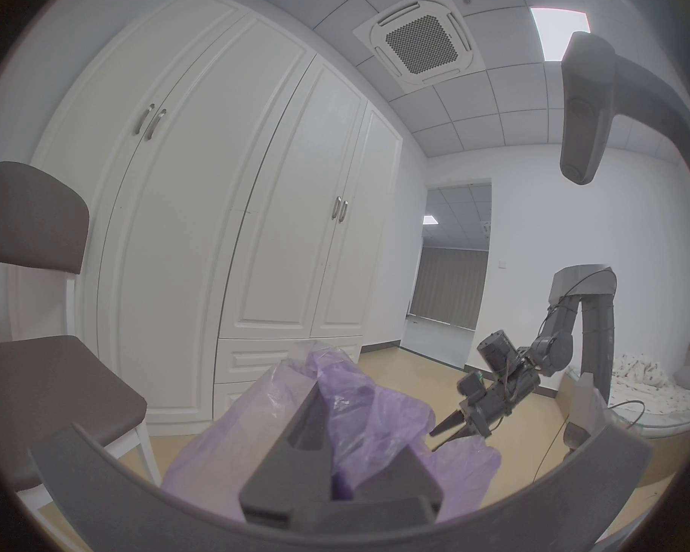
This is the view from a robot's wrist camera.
Prompt: At what distance from the camera does pixel 424,164 appear?
Response: 2.62 m.

Prompt: At what distance from the camera does pixel 486,138 appear?
Response: 1.84 m.

Prompt: At what distance from the camera does pixel 447,251 appear?
Response: 5.05 m.

Prompt: At what distance from the camera does pixel 437,119 appear?
Response: 1.86 m.

Prompt: At what distance from the camera does pixel 264,275 appear?
Response: 0.68 m.

Prompt: At what distance from the camera does pixel 400,359 appear?
Response: 2.15 m.

